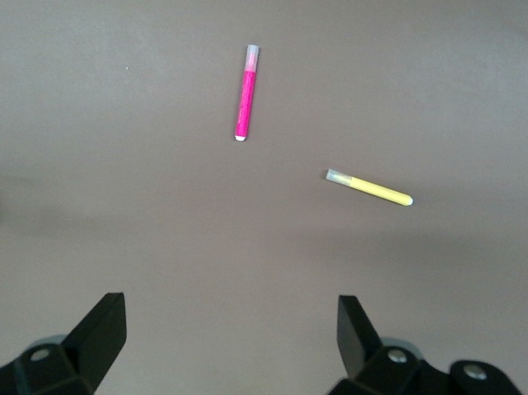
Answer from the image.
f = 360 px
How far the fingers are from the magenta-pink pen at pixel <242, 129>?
37.4 cm
